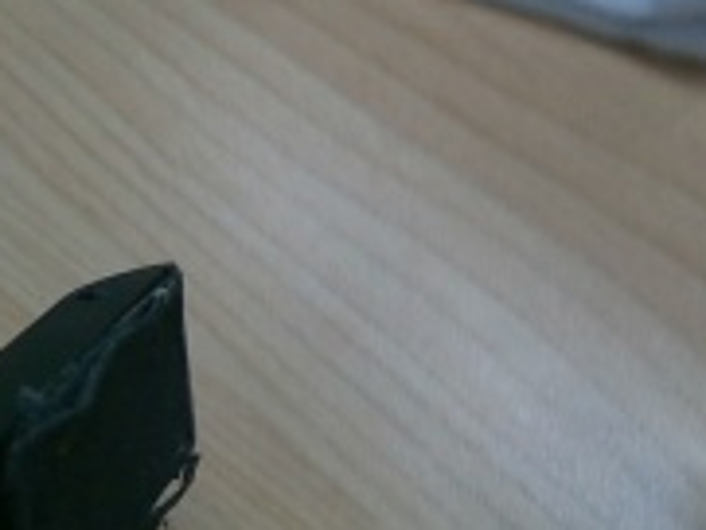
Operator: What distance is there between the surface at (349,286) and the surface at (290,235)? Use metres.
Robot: 0.017 m.
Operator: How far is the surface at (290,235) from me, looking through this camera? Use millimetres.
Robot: 170 mm.
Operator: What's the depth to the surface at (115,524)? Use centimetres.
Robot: 8.1 cm.
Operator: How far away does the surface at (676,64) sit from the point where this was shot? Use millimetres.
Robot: 175 mm.
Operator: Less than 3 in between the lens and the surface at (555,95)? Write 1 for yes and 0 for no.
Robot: 0
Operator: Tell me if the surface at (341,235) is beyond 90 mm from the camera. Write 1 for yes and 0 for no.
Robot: 1
